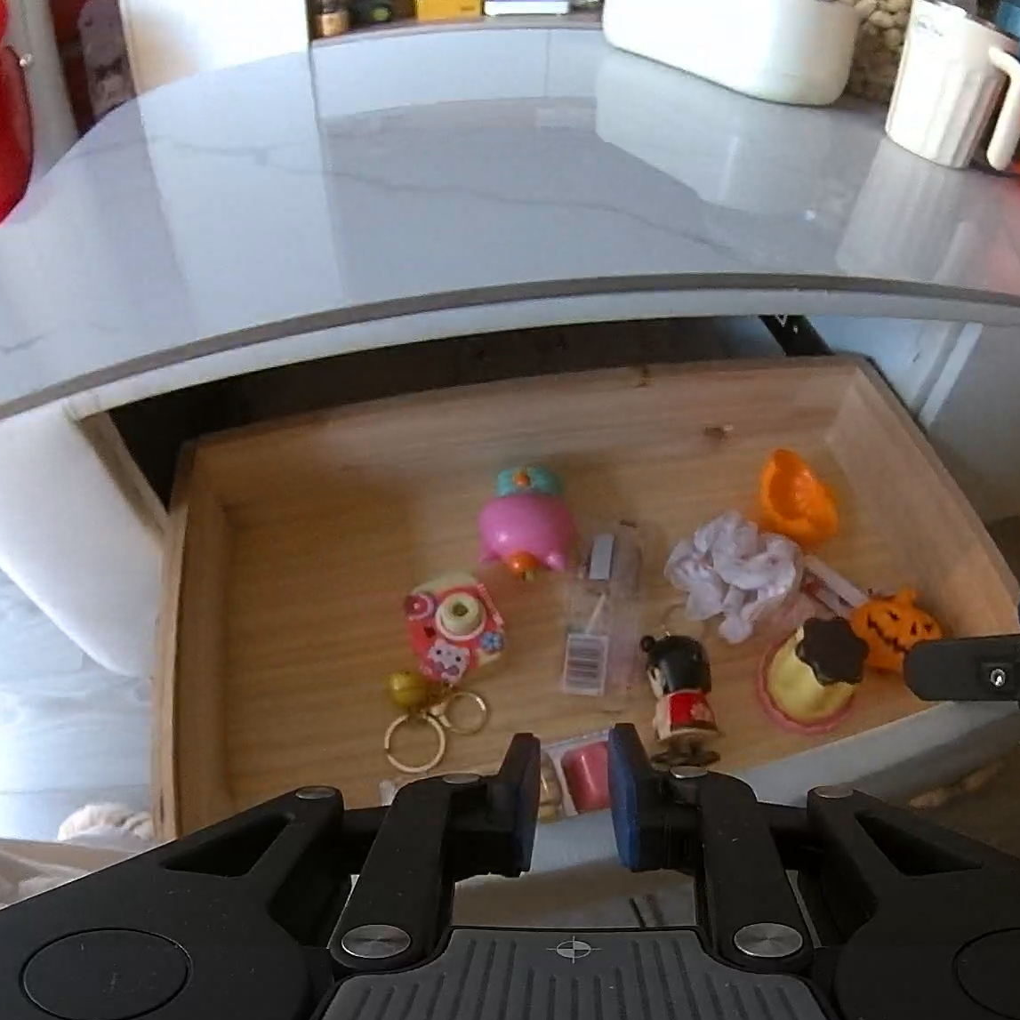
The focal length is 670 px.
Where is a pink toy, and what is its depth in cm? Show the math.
Position in the image: (526, 527)
Edge pixels: (480, 531), (570, 513)
Size in pixels = sqrt((570 - 480)**2 + (531 - 513)**2) = 92 px
Physical size ~ 4.7 cm
Distance from the camera = focal length * physical size / size in pixels = 670 * 4.7 / 92 = 34.2 cm
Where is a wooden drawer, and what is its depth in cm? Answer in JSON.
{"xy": [304, 527], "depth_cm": 34.8}
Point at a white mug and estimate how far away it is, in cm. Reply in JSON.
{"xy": [957, 110], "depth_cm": 33.9}
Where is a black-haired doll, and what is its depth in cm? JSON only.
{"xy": [680, 672], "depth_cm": 30.5}
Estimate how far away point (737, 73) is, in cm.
40.0
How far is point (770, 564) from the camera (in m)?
0.347
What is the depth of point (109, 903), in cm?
5.5
